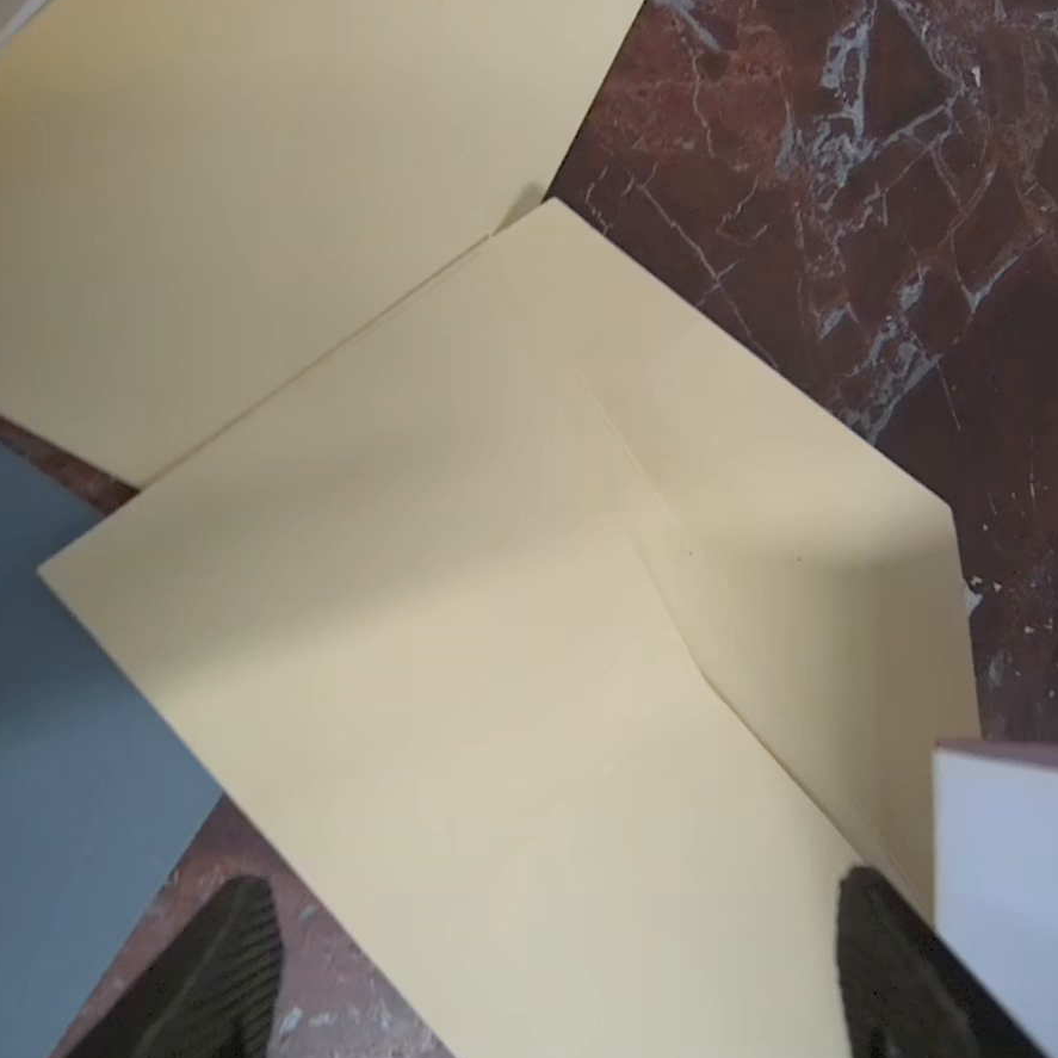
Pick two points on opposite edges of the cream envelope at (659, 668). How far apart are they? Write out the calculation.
Physical size ≈ 17.7 cm
Edge pixels: (352, 933), (893, 467)
Size in pixels = √((893 - 352)² + (933 - 467)²) = 714 px
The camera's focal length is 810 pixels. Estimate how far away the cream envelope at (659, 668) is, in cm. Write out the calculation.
Distance from the camera = focal length · physical size / size in pixels = 810 · 17.7 / 714 = 20.1 cm
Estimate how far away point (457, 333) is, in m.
0.18
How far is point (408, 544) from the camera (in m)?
0.17
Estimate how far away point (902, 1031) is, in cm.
7.6
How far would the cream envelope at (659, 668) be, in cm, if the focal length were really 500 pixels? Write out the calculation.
Distance from the camera = focal length · physical size / size in pixels = 500 · 17.7 / 714 = 12.4 cm
